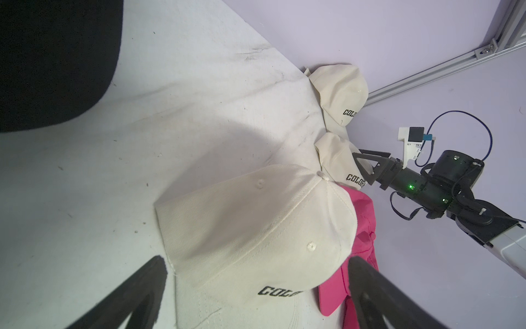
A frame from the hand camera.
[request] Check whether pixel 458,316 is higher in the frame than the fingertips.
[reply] No
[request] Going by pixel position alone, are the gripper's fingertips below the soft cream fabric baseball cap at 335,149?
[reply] Yes
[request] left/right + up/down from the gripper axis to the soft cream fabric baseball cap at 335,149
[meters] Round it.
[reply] Right 0.19 m / down 0.09 m
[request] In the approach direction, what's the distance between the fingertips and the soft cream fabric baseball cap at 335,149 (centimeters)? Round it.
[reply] 35 cm
